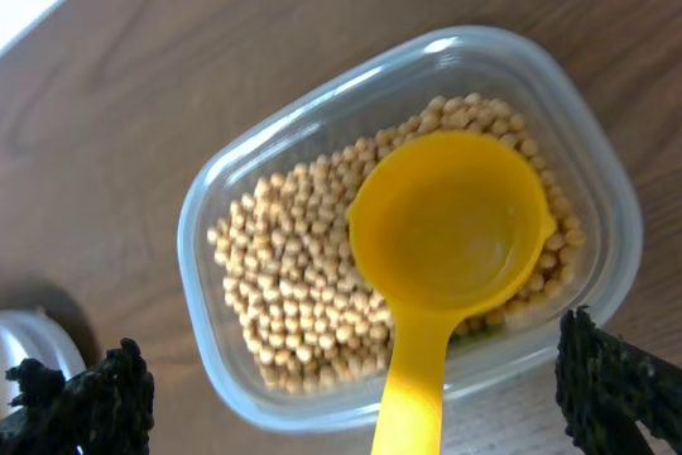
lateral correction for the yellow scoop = Right
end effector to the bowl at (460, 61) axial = 89 mm
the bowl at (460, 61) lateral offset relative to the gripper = 44 mm to the right
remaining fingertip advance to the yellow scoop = 66 mm
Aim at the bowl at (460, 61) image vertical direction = Up
